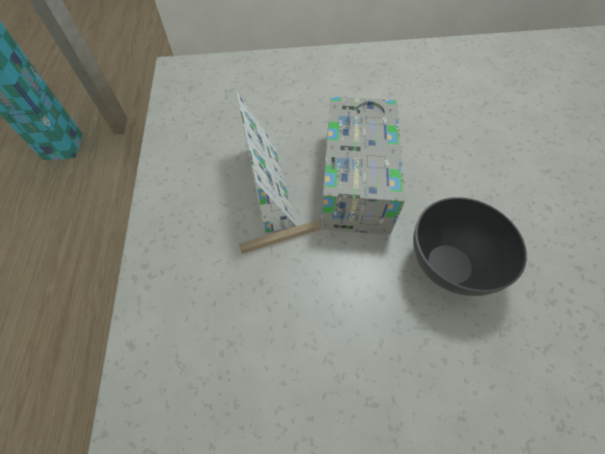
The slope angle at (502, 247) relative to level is 66 deg.
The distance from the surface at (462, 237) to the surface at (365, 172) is 0.153 m.
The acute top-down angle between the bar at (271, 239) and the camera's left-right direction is 20 deg.
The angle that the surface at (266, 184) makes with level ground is 68 deg.
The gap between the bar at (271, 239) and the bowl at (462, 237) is 0.118 m.
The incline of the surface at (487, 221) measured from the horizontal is 73 deg.
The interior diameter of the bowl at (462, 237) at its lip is 0.114 m.
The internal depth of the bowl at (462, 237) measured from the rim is 0.060 m.
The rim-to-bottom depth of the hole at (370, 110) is 0.005 m.
